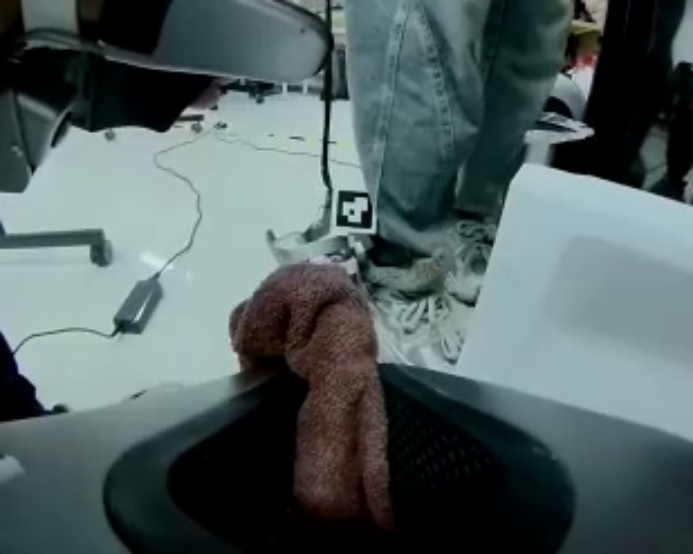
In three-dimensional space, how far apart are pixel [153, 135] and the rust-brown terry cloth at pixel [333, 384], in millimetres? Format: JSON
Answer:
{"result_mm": 1944}
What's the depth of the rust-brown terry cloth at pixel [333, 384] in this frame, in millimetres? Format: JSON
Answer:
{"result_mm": 100}
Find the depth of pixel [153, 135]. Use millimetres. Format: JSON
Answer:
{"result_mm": 1553}
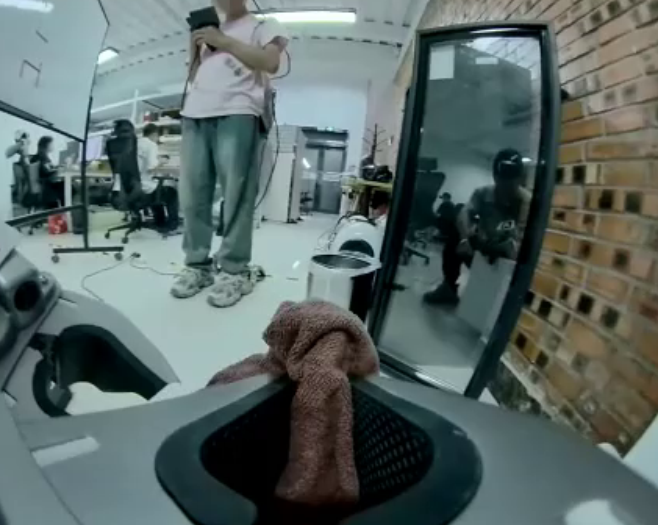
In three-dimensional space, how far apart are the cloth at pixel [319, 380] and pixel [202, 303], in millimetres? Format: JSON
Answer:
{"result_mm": 1098}
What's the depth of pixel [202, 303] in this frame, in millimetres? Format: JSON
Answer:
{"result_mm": 1004}
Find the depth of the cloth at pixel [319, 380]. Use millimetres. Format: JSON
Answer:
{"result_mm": 86}
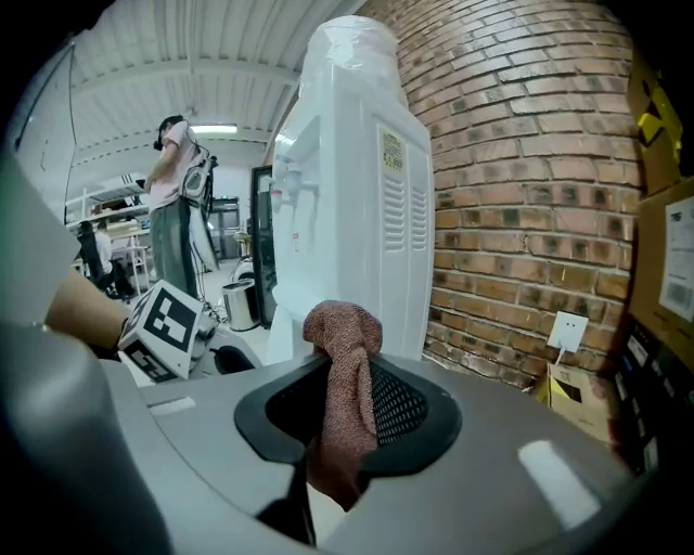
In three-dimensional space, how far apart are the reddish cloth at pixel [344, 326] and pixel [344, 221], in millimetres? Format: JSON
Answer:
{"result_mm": 128}
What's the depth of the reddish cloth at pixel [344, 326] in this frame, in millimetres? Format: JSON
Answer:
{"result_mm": 100}
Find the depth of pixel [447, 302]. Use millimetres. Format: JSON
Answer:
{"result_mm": 462}
